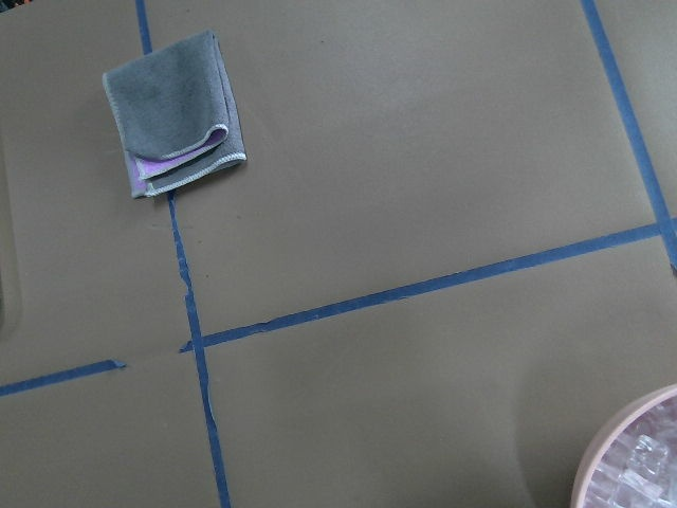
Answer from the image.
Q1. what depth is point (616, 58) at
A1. 15.8 in

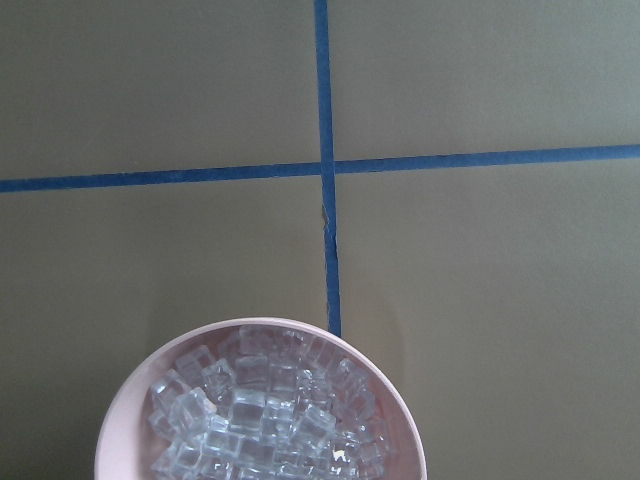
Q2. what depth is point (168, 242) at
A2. 14.7 in

